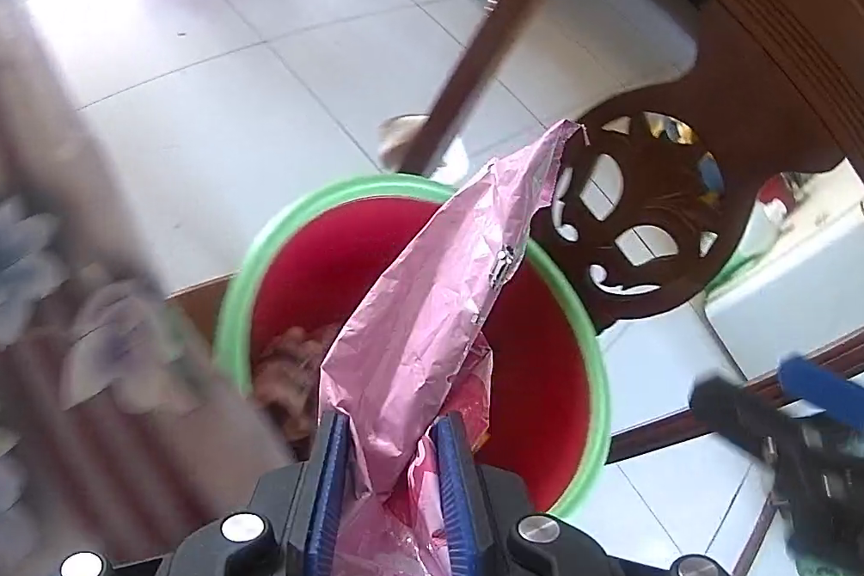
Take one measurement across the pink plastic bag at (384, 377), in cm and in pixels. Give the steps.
True size ≈ 4.4 cm
Edge pixels: (324, 362), (488, 403)
Size in pixels = sqrt((488 - 324)^2 + (403 - 362)^2) = 169 px
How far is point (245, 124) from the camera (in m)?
1.163
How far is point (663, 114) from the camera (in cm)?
32.7
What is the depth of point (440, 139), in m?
0.468
